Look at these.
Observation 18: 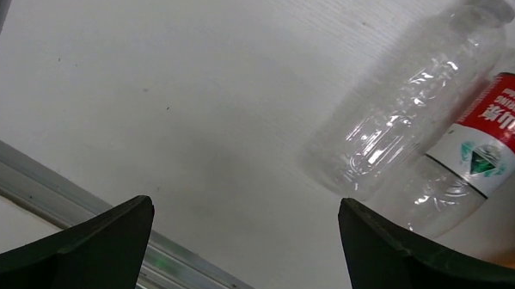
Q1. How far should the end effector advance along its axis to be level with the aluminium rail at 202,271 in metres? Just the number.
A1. 0.071

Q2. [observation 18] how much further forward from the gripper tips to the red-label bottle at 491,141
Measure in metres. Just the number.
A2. 0.103

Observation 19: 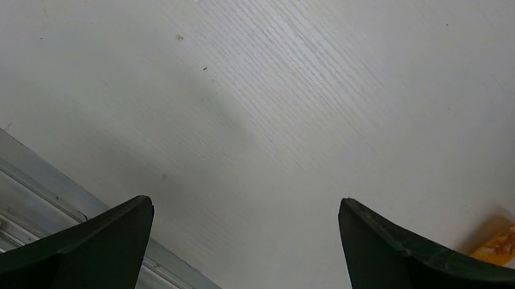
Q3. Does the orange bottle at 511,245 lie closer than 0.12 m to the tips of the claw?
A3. No.

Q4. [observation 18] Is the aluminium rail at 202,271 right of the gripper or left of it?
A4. left

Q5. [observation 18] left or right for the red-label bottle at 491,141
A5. right

